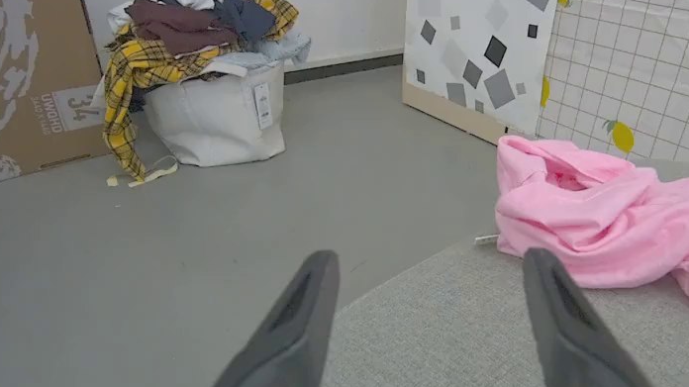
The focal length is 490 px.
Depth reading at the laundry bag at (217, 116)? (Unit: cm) 129.0
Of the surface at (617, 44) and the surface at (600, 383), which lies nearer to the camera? surface at (600, 383)
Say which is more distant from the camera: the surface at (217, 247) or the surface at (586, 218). surface at (217, 247)
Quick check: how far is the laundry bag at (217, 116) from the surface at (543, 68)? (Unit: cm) 82.7
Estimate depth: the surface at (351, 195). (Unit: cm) 125.8
